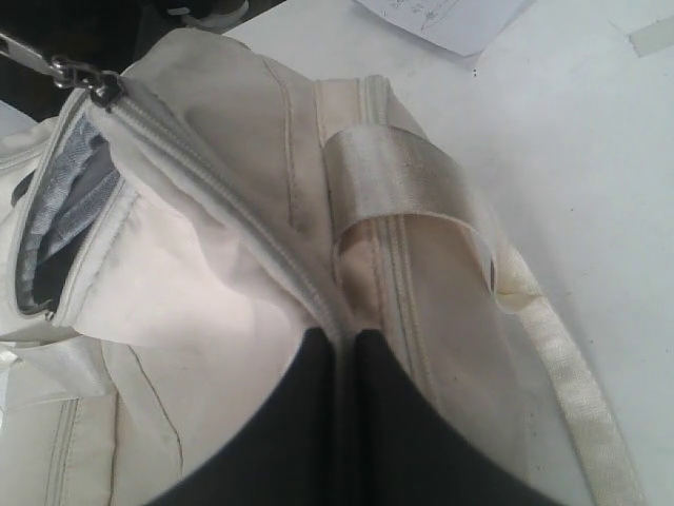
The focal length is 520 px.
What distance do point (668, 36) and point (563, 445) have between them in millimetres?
219

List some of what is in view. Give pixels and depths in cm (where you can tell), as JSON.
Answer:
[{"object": "table", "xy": [590, 190], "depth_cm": 26.4}, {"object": "slider", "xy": [100, 86]}, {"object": "grey zip", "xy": [212, 179]}, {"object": "webbing strap", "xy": [390, 174]}, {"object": "bag", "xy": [191, 286]}]

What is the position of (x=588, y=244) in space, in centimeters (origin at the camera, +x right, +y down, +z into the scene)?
(12.2, 0.7, 25.3)

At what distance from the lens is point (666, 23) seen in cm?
28.4

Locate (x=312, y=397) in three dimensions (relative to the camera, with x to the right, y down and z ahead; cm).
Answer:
(-0.4, 2.8, 8.6)

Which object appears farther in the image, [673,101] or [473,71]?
[473,71]

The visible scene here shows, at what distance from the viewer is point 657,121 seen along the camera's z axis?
26.3 centimetres

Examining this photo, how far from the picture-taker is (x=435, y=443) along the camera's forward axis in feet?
0.239

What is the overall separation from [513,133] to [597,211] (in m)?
0.069

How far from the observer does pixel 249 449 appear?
7.1cm

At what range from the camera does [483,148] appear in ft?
1.008

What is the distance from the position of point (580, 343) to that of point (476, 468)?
0.633ft

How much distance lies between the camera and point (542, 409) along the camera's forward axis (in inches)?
9.15

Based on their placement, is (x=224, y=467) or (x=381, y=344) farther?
(x=381, y=344)

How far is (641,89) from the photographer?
10.81 inches

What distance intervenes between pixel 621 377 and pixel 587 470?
0.041 meters

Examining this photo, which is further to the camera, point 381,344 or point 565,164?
point 565,164

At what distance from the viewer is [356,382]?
0.322 feet
